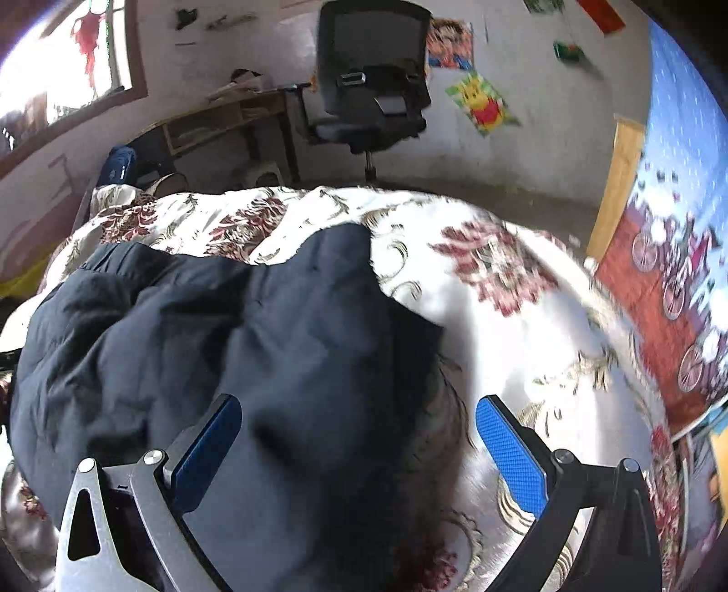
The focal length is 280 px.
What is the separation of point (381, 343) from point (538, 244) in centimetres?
26.9

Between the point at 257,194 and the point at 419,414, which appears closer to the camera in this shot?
the point at 419,414

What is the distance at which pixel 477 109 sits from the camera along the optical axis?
121.8 centimetres

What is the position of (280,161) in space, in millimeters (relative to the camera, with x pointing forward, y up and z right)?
(1697, 1087, -551)

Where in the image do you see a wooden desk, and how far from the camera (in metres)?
(218, 122), 0.909 metres

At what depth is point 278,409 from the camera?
0.390 ft

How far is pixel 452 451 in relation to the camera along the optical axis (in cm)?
15.2

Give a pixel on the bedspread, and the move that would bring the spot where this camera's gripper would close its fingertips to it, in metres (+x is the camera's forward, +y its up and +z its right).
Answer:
(523, 318), offset (0.061, 0.034, 0.126)

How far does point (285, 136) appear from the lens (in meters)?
1.56

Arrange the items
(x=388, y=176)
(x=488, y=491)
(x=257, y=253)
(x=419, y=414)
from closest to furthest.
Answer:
(x=488, y=491), (x=419, y=414), (x=257, y=253), (x=388, y=176)

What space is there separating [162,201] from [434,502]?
711mm

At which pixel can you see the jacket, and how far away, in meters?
(204, 345), 0.154 meters

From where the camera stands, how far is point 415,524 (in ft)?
0.42

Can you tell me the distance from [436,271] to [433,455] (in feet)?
0.55

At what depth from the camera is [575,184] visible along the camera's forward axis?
1315 mm

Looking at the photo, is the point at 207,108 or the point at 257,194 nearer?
the point at 257,194

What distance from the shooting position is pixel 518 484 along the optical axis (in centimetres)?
6.7

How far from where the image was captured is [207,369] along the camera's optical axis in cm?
14.5

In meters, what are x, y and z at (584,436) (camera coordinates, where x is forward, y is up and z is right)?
(0.118, -0.075, 0.140)

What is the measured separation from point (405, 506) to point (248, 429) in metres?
0.10
